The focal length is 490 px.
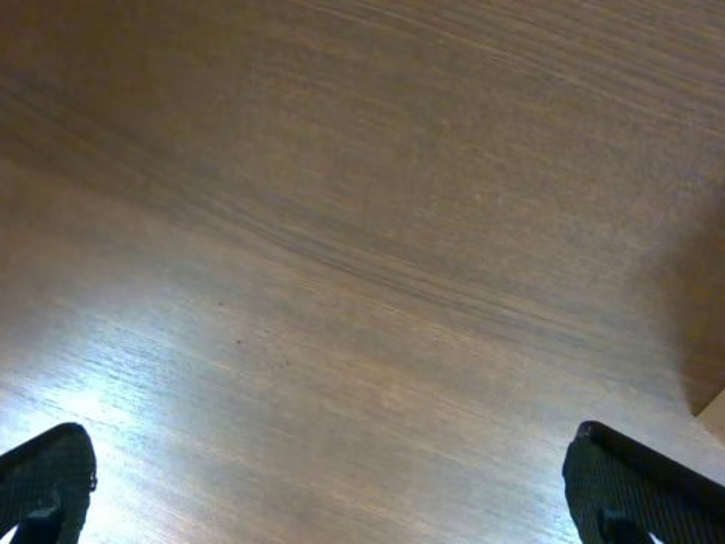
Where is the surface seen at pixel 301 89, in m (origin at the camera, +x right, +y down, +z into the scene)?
(-0.043, -0.126, 0.337)

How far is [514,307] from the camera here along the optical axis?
349 mm

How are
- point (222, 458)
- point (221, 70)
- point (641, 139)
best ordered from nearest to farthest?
point (641, 139) → point (221, 70) → point (222, 458)

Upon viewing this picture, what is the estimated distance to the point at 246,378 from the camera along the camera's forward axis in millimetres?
384

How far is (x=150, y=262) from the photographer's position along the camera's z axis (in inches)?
14.73

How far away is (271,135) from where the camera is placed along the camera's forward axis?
0.345 m

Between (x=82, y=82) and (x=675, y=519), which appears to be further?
(x=82, y=82)

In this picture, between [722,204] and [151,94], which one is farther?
[151,94]

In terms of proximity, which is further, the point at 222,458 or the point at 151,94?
the point at 222,458

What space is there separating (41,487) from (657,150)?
36.0 centimetres

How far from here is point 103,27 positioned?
0.344 m

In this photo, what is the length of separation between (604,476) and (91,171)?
1.288 feet

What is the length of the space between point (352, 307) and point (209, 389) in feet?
0.451

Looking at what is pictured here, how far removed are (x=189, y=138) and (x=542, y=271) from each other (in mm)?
268

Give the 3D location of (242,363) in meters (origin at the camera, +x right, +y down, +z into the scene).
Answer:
(-0.095, 0.072, 0.382)

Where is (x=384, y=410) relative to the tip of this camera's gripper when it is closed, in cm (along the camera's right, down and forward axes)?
(2.2, 7.1, 28.0)

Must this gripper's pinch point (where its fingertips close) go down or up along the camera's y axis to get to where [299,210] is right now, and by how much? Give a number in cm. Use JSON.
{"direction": "up", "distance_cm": 7.8}

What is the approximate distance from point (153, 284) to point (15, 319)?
0.441 feet

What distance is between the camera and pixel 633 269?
33.5cm

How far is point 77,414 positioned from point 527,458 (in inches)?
14.62

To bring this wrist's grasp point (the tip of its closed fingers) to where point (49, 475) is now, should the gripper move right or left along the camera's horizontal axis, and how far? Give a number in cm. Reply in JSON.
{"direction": "left", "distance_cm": 4.6}

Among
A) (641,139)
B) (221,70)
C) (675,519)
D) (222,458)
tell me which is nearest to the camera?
(675,519)

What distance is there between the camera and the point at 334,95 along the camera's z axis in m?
0.335

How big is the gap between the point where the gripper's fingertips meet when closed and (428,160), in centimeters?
27.0

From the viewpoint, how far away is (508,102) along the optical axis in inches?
12.74

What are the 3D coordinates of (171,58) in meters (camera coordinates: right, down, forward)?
(-0.137, -0.153, 0.343)

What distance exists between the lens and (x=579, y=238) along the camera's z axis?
1.099 feet
